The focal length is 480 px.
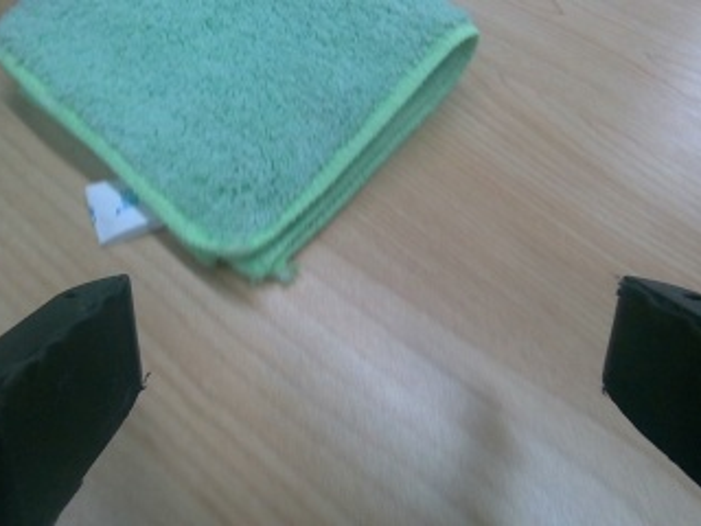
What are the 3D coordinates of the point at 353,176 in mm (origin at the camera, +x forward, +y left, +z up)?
(152, -1, 28)

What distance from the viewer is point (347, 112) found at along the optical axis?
149 mm

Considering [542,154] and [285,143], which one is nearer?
[285,143]

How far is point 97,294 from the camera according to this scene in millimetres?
74

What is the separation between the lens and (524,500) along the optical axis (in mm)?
120

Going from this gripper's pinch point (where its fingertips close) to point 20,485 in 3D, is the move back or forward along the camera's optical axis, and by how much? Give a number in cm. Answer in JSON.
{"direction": "back", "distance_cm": 5.8}

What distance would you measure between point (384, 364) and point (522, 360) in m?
0.039

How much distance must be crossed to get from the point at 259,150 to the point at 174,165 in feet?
0.088

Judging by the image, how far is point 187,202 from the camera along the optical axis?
140 mm

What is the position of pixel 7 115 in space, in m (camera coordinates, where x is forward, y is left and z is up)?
(0.168, 0.126, 0.054)

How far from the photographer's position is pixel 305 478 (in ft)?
0.391

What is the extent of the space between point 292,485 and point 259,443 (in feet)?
0.043

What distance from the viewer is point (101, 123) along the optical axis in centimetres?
14.9

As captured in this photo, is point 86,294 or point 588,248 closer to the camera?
point 86,294

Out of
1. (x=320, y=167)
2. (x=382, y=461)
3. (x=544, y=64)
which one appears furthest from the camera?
(x=544, y=64)

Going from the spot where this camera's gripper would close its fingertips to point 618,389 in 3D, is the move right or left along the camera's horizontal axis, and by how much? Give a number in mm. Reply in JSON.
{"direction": "right", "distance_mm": 42}

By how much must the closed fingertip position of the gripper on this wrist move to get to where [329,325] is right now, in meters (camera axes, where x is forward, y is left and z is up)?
(0.025, 0.010, -0.012)

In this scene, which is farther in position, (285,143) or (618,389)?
(285,143)

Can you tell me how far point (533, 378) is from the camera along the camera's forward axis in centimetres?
13.4

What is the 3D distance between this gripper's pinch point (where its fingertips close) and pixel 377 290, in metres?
0.031

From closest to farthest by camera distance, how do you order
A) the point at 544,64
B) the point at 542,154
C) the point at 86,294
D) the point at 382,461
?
the point at 86,294, the point at 382,461, the point at 542,154, the point at 544,64

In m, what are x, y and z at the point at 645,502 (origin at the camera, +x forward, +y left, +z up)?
(0.121, -0.073, -0.060)

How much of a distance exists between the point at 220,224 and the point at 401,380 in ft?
0.225

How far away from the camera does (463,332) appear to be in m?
0.139

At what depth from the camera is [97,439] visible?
0.228 ft

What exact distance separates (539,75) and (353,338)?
130 mm
